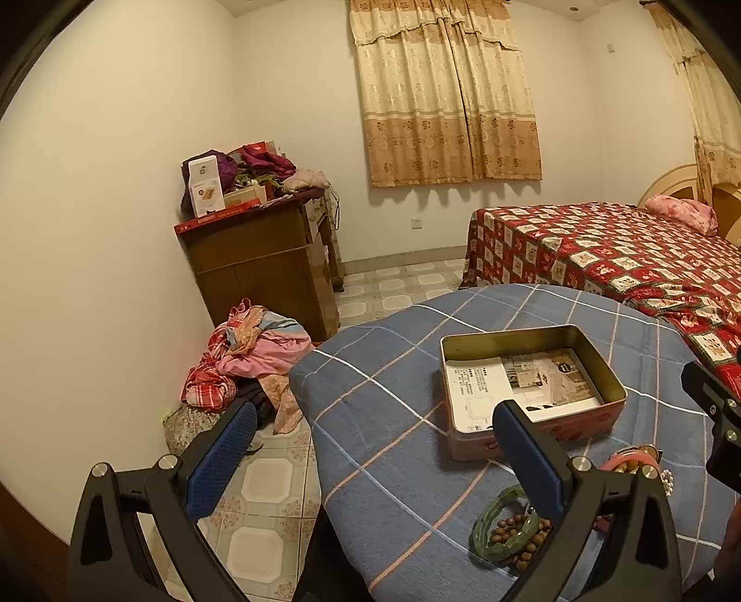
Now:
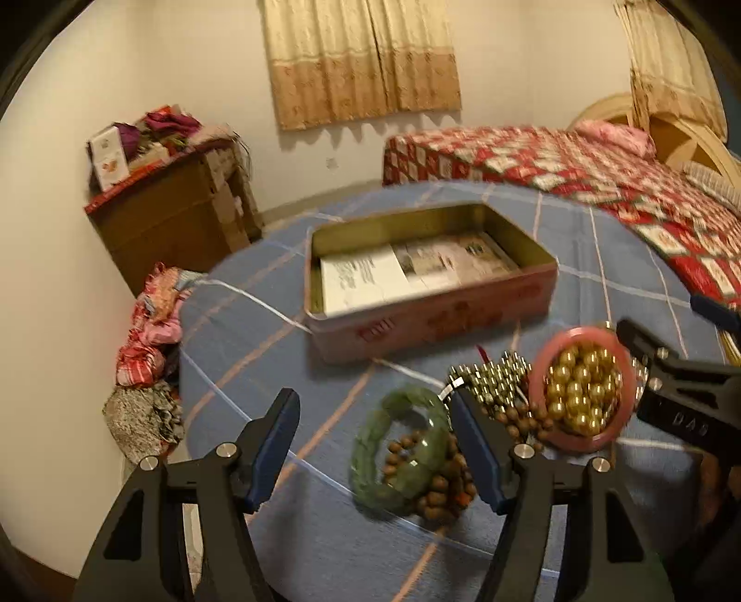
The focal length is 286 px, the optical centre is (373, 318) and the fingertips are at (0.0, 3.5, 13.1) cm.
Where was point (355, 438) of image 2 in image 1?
[479, 518]
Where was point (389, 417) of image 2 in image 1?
[501, 505]
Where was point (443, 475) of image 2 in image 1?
[533, 542]
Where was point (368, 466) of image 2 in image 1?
[484, 535]
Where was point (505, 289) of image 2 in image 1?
[588, 416]
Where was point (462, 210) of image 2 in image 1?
[558, 331]
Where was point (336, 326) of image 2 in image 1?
[473, 438]
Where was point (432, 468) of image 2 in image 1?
[529, 538]
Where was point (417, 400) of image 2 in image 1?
[521, 493]
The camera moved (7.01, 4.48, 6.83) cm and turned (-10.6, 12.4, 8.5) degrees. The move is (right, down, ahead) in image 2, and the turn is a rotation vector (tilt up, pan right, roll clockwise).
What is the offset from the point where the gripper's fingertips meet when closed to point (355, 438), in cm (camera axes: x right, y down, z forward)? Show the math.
Match in image 1: (479, 518)
Lens distortion: too large to triangulate
Depth by eye ≈ 15.9 cm
Right of the camera ≈ -1.1 cm
Down from the camera ≈ 7.1 cm
Offset = (right, down, depth) − fingertips = (-1.1, 7.1, 15.9) − (0.0, 3.5, 13.1) = (-1.1, 3.6, 2.8) cm
Would the fingertips close on that exact spot? no
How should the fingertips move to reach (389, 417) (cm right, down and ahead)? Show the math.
Match in image 1: (501, 505)
Lens distortion: too large to triangulate
Depth by eye ≈ 16.0 cm
Right of the camera ≈ 1.0 cm
Down from the camera ≈ 5.8 cm
Offset = (right, down, depth) − fingertips = (1.0, 5.8, 16.0) − (0.0, 3.5, 13.1) = (1.0, 2.3, 2.9) cm
Would the fingertips close on that exact spot? no
